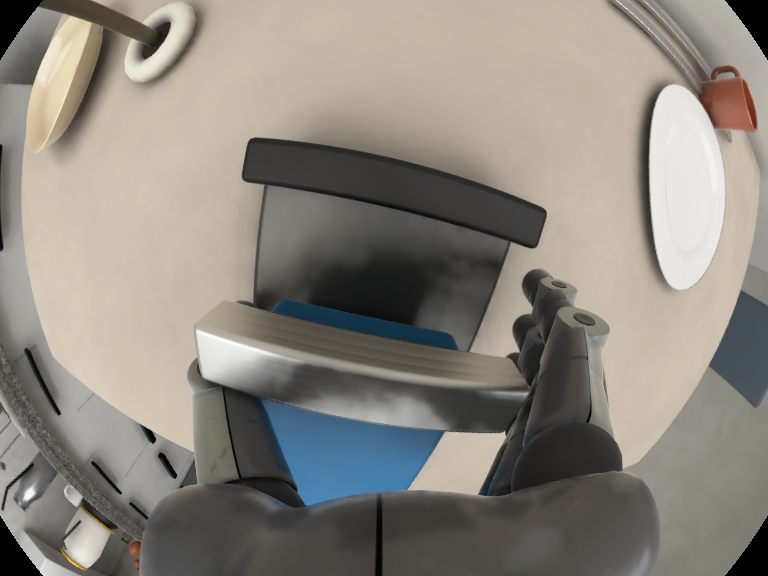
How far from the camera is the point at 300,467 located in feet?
0.43

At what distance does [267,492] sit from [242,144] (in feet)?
0.69

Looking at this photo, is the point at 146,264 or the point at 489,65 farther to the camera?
the point at 146,264

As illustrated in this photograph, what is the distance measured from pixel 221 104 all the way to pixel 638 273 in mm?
425

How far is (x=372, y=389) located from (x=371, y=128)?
0.536 feet

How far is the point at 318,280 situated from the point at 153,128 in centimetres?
21.8

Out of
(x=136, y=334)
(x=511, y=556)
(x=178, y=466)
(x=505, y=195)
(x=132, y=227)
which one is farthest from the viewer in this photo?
(x=178, y=466)

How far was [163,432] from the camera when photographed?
29.1cm

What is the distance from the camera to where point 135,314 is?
0.700ft

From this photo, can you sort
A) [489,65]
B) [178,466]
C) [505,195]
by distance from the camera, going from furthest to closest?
[178,466] > [489,65] > [505,195]

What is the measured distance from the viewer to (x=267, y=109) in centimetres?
15.4

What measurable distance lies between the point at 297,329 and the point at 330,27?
8.35 inches

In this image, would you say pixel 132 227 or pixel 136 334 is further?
pixel 136 334

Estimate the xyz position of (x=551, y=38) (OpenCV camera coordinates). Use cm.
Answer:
(14.2, -21.1, 12.4)

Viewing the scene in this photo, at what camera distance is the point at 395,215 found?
0.493ft

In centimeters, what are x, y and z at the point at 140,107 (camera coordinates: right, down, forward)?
(-23.2, -17.2, 13.7)

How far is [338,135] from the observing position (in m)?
0.16

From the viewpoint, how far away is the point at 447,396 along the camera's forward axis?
3.13 inches

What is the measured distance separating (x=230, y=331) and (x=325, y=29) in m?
0.21

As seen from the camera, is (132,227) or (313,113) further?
(132,227)

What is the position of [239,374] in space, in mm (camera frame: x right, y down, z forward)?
(-48, 29, 77)

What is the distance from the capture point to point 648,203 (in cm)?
17.1

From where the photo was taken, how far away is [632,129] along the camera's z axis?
0.15 m
